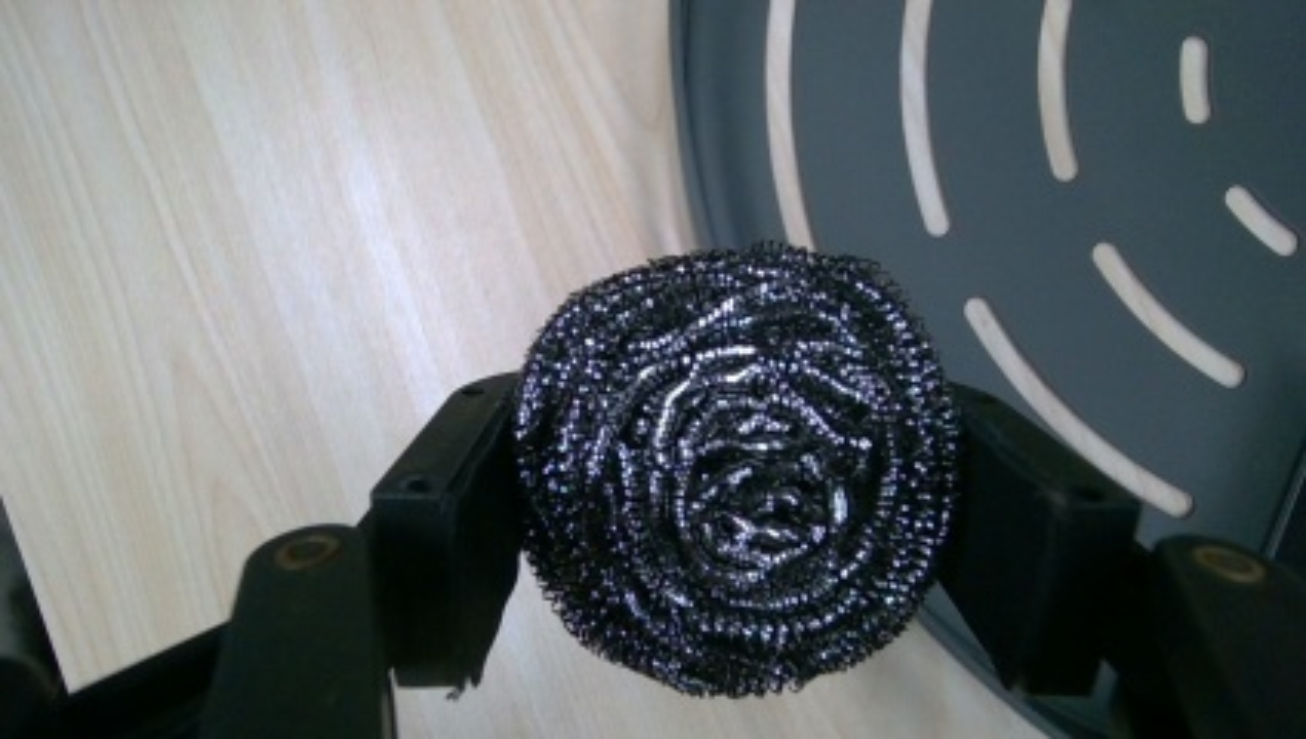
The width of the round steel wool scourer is 4.6 centimeters.
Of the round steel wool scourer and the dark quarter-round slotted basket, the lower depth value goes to the round steel wool scourer.
